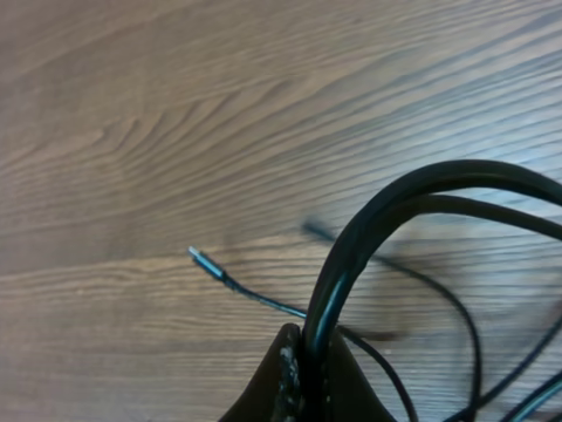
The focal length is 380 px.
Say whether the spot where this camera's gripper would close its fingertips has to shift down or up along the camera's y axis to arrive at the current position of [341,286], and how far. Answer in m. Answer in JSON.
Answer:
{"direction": "up", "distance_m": 0.018}

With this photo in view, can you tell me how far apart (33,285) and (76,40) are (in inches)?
9.47

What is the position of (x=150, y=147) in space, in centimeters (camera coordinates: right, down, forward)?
(-11.2, -5.5, 34.1)

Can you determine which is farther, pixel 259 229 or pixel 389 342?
pixel 259 229

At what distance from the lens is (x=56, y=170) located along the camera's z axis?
0.38 meters

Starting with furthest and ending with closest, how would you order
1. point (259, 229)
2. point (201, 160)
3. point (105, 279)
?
1. point (105, 279)
2. point (201, 160)
3. point (259, 229)

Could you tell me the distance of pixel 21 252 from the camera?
0.39 meters

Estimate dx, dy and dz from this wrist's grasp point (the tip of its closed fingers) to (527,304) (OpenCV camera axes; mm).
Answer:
(141, 23, 121)

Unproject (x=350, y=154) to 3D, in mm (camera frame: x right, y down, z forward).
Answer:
(50, -41, 269)

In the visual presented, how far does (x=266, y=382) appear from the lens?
6.6 centimetres

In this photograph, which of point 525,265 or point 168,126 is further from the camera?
point 168,126

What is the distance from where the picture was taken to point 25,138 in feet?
1.33

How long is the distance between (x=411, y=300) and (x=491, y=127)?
124 millimetres

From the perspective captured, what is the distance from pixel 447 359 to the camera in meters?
0.23

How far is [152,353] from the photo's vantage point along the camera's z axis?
321 mm

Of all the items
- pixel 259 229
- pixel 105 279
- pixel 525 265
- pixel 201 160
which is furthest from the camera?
pixel 105 279

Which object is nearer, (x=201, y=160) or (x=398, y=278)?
(x=398, y=278)

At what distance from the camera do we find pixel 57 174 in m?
0.38

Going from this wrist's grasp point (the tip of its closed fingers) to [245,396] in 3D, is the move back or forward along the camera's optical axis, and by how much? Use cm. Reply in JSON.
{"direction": "back", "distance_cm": 3.2}

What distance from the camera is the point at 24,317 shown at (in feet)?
1.26

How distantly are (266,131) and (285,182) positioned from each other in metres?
0.04

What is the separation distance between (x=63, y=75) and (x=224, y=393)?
335 mm

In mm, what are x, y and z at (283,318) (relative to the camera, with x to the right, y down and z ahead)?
(3, 78, 278)

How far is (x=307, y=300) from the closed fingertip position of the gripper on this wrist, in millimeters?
180

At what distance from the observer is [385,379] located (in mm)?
246

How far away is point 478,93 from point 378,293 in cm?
14.8

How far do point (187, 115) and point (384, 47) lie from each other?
0.17 meters
